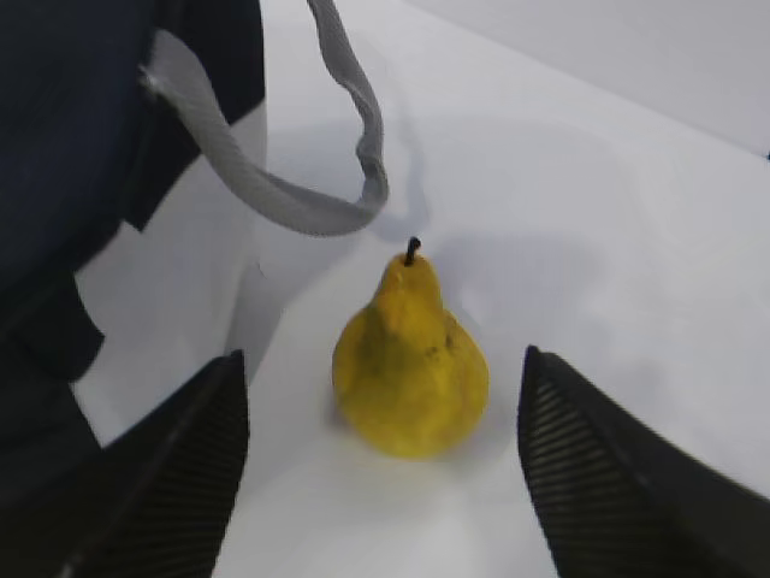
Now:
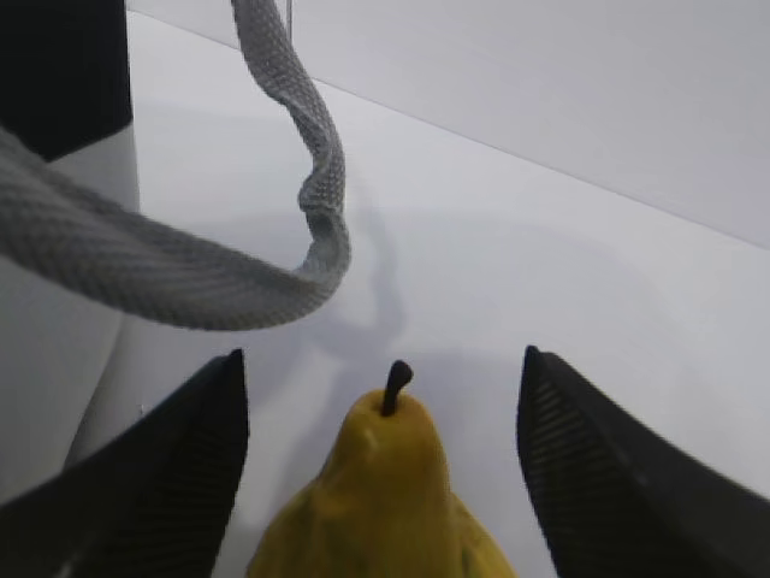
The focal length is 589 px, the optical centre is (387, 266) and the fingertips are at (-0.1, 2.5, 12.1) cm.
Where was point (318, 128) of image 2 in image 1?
[367, 106]
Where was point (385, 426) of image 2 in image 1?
[407, 270]
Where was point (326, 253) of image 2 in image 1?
[374, 188]
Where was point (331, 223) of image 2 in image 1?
[376, 169]
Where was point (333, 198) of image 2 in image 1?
[377, 151]
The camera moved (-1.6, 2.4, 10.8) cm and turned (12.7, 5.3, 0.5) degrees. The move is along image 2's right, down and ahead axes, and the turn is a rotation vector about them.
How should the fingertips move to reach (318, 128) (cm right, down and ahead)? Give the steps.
Match in image 1: (367, 106)
Lens distortion: small
With the camera's turn undone = (367, 106) rotated by (-12.7, -5.3, -0.5) degrees = (313, 240)
Parallax in y = 240 - 128 = 112 px
Pixels from centre = 240 - 266 = -26 px
Depth = (focal length · move down - pixels from centre · move ahead) / parallax = (589 · 2.4 - (-26) · 10.8) / 112 = (1413.6 - (-280.8)) / 112 = 1694.4 / 112 = 15.1 cm
Right of the camera = (x - centre x) · depth / focal length = (318 - 387) · 15.1 / 589 = -1.8 cm
Down from the camera = (y - centre y) · depth / focal length = (128 - 266) · 15.1 / 589 = -3.5 cm
Offset = (right, down, depth) - fingertips = (-1.8, -3.5, 15.1) - (-0.1, 2.5, 12.1) = (-1.7, -6.0, 3.0) cm
Between the fingers? no
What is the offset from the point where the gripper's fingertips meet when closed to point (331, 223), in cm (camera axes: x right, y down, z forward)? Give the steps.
Match in image 1: (376, 169)
Lens distortion: small
With the camera's turn undone = (376, 169) rotated by (-12.7, -5.3, -0.5) degrees = (321, 301)
Parallax in y = 301 - 223 = 78 px
Pixels from centre = 301 - 266 = 35 px
Depth = (focal length · move down - pixels from centre · move ahead) / parallax = (589 · 2.4 - 35 · 10.8) / 78 = (1413.6 - 378) / 78 = 1035.6 / 78 = 13.3 cm
Right of the camera = (x - centre x) · depth / focal length = (331 - 387) · 13.3 / 589 = -1.3 cm
Down from the camera = (y - centre y) · depth / focal length = (223 - 266) · 13.3 / 589 = -1.0 cm
Offset = (right, down, depth) - fingertips = (-1.3, -1.0, 13.3) - (-0.1, 2.5, 12.1) = (-1.2, -3.5, 1.2) cm
Between the fingers? no
